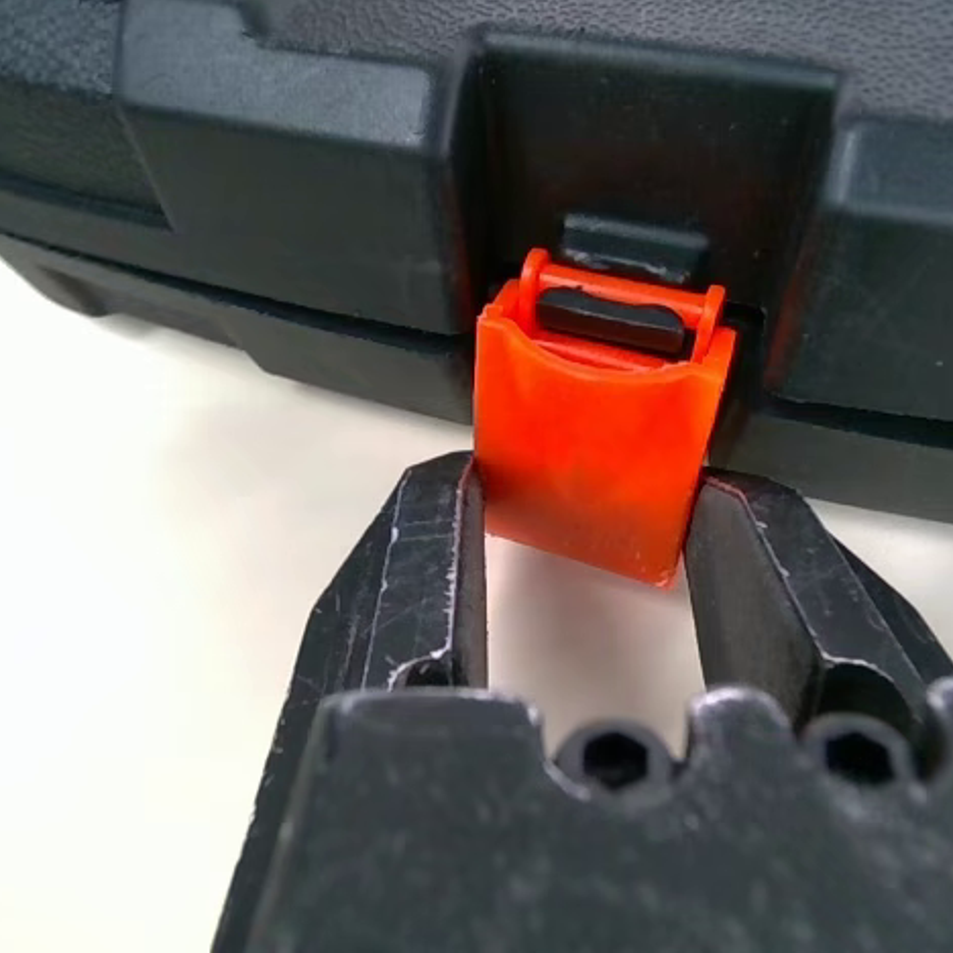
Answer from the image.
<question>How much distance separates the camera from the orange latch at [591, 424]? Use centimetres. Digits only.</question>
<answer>8</answer>
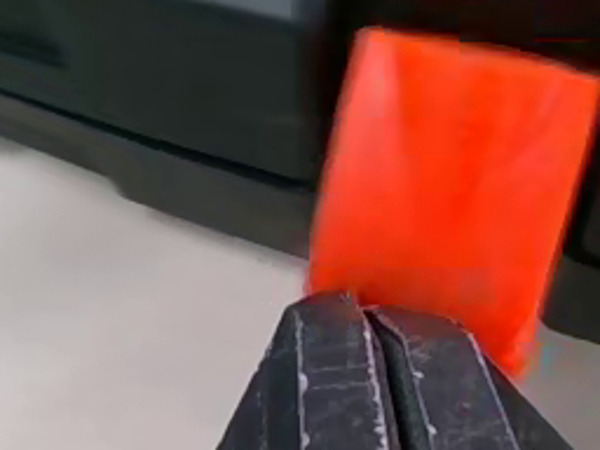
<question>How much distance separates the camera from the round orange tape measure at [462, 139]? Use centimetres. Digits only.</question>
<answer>10</answer>
